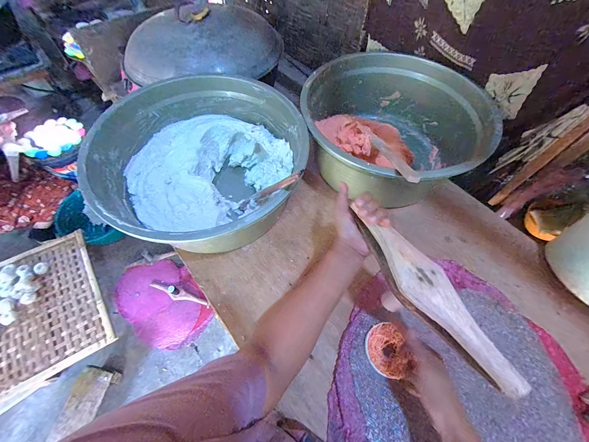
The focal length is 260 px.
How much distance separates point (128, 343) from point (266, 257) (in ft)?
4.01

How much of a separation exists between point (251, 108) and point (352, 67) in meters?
0.29

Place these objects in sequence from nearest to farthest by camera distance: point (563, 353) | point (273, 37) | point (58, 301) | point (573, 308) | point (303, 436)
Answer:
point (303, 436), point (563, 353), point (573, 308), point (273, 37), point (58, 301)

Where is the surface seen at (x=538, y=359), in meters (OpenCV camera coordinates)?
(0.430, 0.244, 0.450)

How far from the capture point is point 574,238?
0.51 meters

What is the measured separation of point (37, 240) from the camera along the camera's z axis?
154.6cm

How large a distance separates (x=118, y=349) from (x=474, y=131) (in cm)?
172.5

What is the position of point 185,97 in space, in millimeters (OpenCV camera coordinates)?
(-263, -296, 613)

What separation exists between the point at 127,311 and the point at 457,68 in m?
1.74

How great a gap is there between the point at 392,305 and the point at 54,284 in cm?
138.0

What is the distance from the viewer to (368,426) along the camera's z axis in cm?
40.0

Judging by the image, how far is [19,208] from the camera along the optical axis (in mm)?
1377

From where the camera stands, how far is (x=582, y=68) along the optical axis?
432 millimetres

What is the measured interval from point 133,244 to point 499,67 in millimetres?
1871

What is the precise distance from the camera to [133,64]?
703 mm

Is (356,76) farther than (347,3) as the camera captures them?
No

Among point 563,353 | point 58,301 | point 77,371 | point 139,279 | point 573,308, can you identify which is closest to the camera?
point 563,353

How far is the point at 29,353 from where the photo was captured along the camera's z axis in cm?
96.9

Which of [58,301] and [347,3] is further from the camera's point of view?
[58,301]

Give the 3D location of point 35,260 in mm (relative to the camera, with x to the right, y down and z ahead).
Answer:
(-1159, 175, 1144)

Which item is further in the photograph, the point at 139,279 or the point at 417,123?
the point at 139,279

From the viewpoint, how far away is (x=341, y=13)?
85.9cm

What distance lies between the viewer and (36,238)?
5.089 ft
